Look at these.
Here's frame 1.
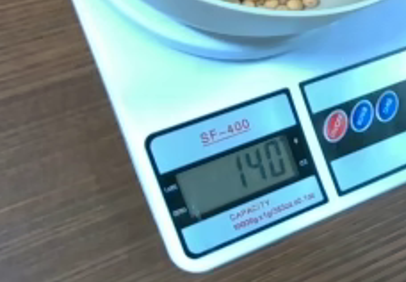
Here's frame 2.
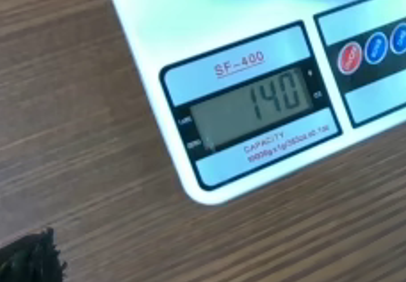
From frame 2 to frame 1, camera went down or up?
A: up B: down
A

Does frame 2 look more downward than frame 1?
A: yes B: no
A

